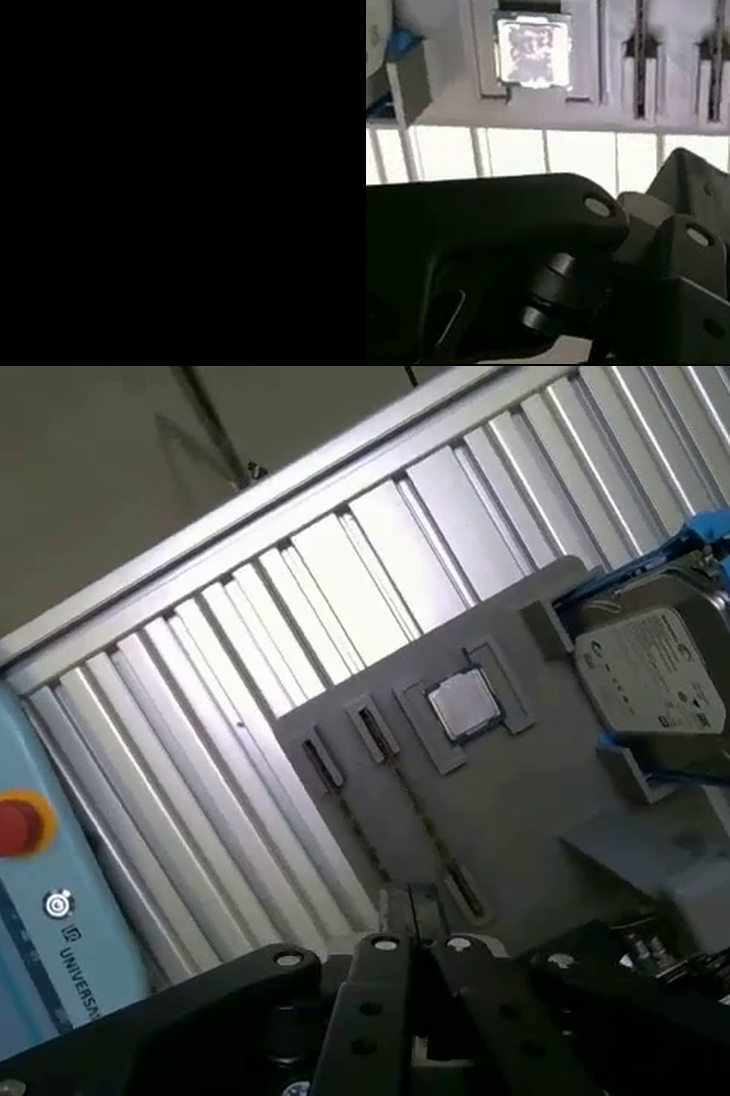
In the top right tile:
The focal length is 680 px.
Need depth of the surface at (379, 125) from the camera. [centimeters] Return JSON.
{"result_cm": 33.7}

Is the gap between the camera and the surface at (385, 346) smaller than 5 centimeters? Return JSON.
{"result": false}

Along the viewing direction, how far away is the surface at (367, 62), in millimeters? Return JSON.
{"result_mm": 319}

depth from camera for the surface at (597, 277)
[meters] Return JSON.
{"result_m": 0.110}

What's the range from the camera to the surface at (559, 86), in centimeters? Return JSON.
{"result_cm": 34.4}

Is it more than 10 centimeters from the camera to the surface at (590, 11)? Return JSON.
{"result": true}

